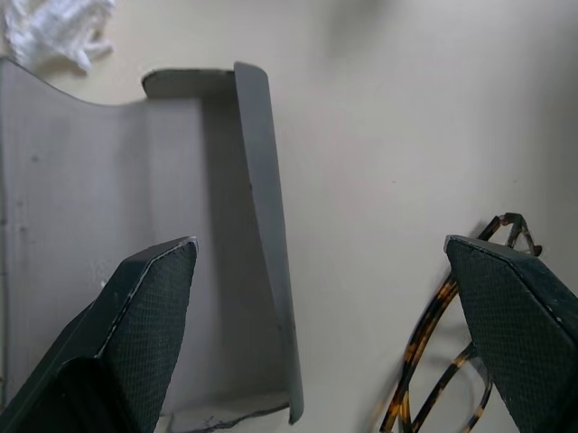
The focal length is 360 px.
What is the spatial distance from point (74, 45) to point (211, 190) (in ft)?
0.31

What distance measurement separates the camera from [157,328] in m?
0.07

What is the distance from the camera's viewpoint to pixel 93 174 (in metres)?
0.17

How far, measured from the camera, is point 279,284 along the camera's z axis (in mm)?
135

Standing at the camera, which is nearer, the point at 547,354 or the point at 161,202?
the point at 547,354

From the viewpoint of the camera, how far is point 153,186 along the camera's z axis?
6.70 inches

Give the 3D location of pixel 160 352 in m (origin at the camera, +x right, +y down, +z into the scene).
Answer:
(-0.027, 0.028, 0.075)

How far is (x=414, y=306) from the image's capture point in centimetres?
17.3

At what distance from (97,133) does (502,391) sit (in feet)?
0.61

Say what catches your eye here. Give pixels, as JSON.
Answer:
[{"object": "glasses", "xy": [419, 341]}]

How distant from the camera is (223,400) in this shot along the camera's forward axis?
0.500 ft

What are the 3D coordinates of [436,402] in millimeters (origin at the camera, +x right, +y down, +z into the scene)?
(70, 87, 165)

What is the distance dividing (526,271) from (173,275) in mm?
76

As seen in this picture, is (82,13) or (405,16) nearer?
(82,13)

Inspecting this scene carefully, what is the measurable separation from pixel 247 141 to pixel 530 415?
126mm

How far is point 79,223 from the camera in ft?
0.54

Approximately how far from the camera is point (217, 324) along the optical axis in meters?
0.16
